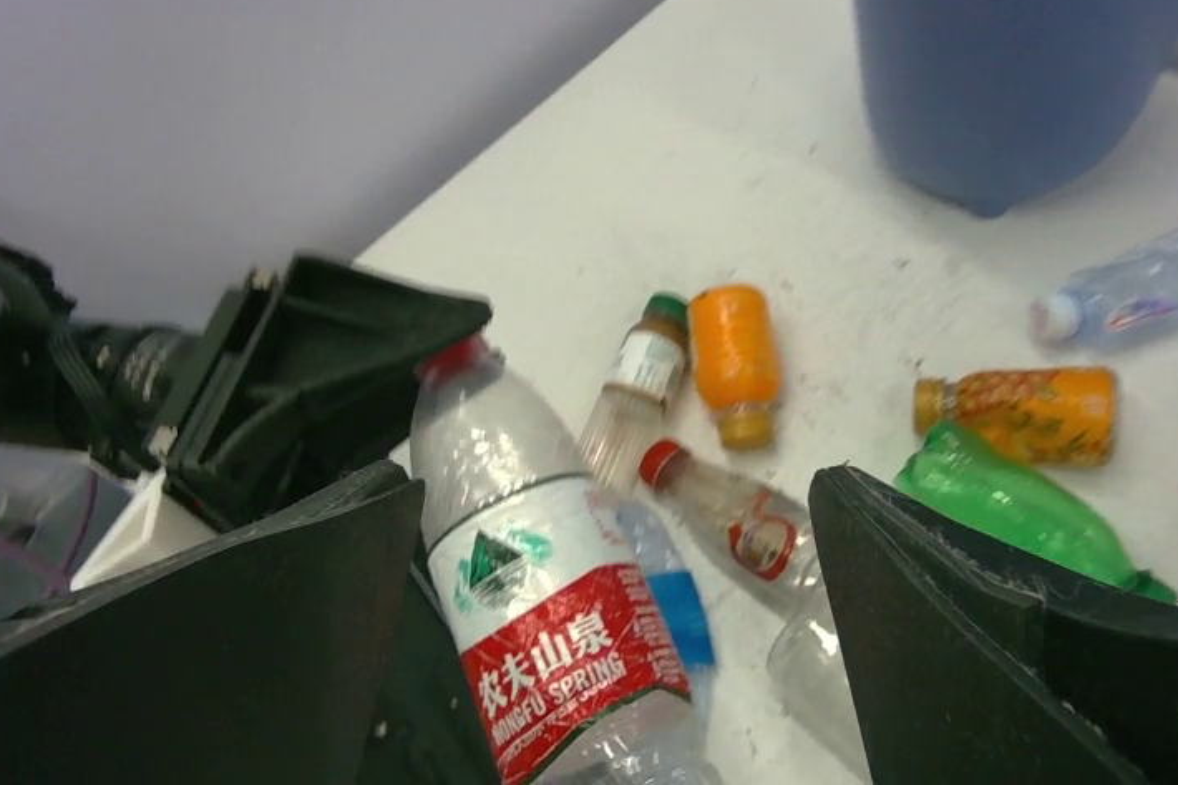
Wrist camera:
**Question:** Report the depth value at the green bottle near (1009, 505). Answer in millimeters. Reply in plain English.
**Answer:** The depth of the green bottle near (1009, 505) is 419 mm.

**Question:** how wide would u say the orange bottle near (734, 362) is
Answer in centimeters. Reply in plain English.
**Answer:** The span of the orange bottle near (734, 362) from edge to edge is 6.3 cm.

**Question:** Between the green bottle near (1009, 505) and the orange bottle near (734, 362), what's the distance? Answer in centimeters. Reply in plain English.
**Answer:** As the crow flies, the green bottle near (1009, 505) to the orange bottle near (734, 362) is 19.7 cm.

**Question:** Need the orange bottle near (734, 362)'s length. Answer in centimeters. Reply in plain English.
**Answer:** Judging from the image, the orange bottle near (734, 362) is about 12.2 cm long.

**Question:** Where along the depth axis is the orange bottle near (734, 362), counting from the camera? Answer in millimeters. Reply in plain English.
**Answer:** Looking through the camera, the orange bottle near (734, 362) is about 517 mm away.

